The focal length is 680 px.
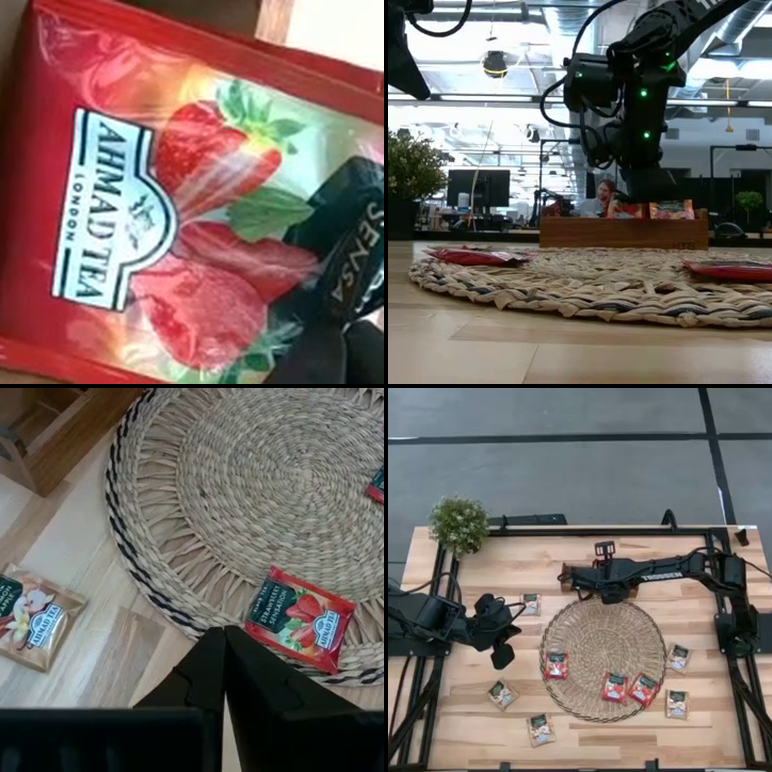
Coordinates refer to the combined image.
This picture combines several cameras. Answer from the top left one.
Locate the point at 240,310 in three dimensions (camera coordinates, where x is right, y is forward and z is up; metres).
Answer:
(0.008, 0.107, -0.019)

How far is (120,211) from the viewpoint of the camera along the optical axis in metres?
0.108

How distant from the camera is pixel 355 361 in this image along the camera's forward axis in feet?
0.284

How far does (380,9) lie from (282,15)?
0.352 feet

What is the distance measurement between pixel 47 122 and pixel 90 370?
4.1 cm

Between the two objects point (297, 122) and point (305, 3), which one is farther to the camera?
point (305, 3)

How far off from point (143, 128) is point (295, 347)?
4.0cm

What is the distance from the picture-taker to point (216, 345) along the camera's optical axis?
108mm

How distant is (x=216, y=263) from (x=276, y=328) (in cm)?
1.4

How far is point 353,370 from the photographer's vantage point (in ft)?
0.278

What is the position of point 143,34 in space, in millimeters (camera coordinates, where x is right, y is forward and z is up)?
(-7, 104, 23)

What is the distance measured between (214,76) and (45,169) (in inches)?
1.20

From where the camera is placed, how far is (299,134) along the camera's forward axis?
10.1 cm

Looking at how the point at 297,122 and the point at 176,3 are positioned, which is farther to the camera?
the point at 176,3

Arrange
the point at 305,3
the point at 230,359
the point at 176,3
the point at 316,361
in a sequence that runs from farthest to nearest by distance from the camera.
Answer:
1. the point at 305,3
2. the point at 176,3
3. the point at 230,359
4. the point at 316,361

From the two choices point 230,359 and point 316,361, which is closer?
point 316,361

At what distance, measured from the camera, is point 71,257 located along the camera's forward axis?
0.363 feet

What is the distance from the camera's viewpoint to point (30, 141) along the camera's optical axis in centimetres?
11.0

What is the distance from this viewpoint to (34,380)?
11.6 centimetres

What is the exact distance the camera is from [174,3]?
0.132 meters

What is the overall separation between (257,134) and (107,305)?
3.7 cm

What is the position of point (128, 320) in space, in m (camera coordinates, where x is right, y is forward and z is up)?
(-0.010, 0.110, -0.021)

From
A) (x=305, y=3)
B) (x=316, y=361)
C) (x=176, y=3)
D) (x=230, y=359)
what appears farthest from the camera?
(x=305, y=3)
